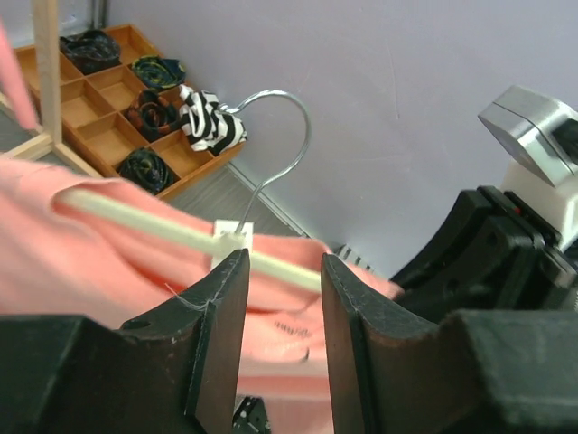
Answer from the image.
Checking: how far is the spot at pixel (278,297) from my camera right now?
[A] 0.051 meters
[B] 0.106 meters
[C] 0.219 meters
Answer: C
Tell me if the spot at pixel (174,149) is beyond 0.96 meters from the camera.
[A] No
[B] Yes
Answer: A
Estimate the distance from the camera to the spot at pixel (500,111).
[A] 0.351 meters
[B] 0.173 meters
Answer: B
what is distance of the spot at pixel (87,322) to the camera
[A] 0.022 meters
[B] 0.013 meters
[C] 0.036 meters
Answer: C
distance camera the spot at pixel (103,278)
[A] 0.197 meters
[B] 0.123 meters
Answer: A
